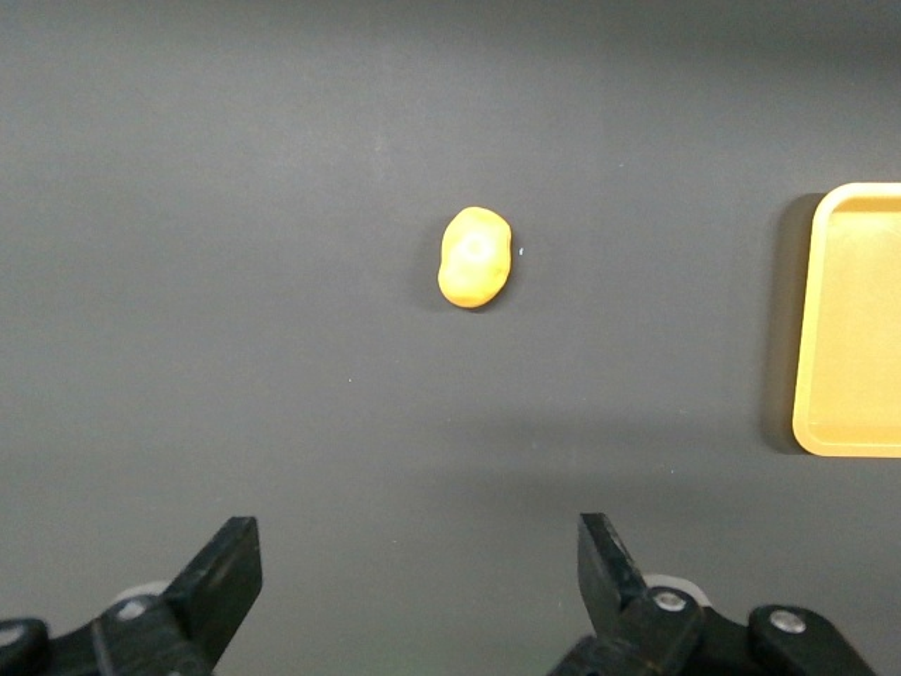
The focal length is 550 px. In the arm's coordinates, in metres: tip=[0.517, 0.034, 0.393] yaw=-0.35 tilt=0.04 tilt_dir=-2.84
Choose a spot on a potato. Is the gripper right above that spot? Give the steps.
Potato: at (475, 258)
Where the gripper would land: (458, 360)
Gap right in the image ≈ 0.019 m
Gap up in the image ≈ 0.100 m
Image right, in the arm's axes = (cos(yaw), sin(yaw)) = (cos(-0.35), sin(-0.35)) = (0.939, -0.343)
Image up, in the arm's axes = (-sin(yaw), cos(yaw)) = (0.343, 0.939)
Move = gap right × image right + gap up × image up = 0.019 × (0.939, -0.343) + 0.100 × (0.343, 0.939) = (0.052, 0.087) m
Goal = tip + move = (0.517, 0.034) + (0.052, 0.087) = (0.569, 0.121) m
Distance to move = √(0.052² + 0.087²) = 0.101 m
Lined up (within 0.02 m)? 0.101 ≥ 0.02, so no
